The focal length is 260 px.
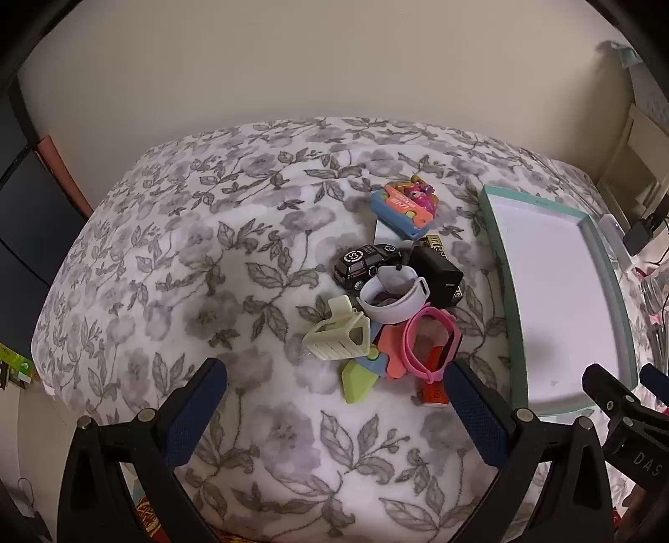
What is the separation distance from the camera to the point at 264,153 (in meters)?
0.419

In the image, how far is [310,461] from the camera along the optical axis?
0.601 ft

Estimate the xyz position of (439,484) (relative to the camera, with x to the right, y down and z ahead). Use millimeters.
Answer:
(92, 171, 160)

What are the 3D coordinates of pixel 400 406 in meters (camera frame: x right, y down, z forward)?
(0.058, 0.104, 0.202)

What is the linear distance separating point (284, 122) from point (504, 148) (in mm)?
478

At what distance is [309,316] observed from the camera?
9.94 inches

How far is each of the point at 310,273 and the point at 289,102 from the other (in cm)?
45.0

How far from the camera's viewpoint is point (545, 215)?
0.290 m

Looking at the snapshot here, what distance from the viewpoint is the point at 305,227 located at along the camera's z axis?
312 mm

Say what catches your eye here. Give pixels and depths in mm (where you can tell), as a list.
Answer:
- black toy car (366,263): 243 mm
- pink watch (433,338): 229 mm
- orange lighter (435,391): 189 mm
- white band (393,299)
- black box (439,272): 202 mm

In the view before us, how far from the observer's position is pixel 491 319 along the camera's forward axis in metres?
0.231

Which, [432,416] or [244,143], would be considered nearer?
[432,416]

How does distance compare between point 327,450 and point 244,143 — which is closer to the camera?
point 327,450

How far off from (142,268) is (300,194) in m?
0.264

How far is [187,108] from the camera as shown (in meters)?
0.484

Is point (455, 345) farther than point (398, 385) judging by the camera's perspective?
No

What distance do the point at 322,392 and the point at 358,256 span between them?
0.131m

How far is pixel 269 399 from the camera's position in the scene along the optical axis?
21.4 cm
